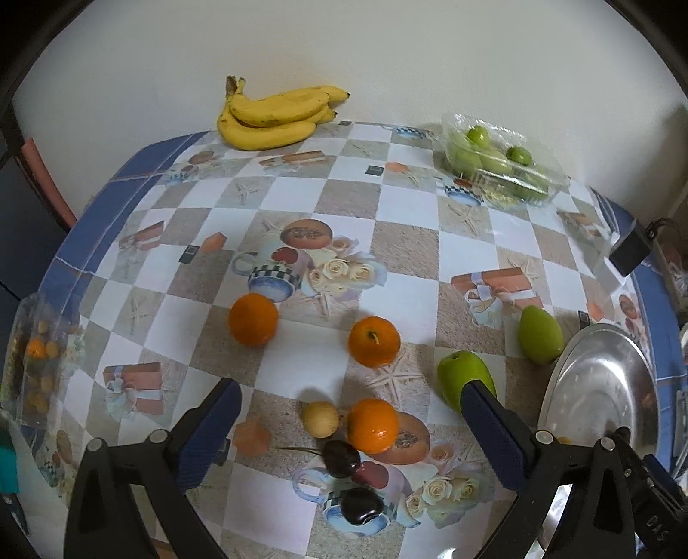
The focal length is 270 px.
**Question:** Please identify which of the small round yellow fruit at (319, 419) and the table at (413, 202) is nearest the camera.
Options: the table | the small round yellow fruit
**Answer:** the small round yellow fruit

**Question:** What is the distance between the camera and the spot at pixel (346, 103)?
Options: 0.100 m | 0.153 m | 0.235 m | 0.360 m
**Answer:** 0.360 m

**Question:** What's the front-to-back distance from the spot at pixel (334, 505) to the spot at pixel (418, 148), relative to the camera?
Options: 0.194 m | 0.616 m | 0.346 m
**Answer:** 0.194 m

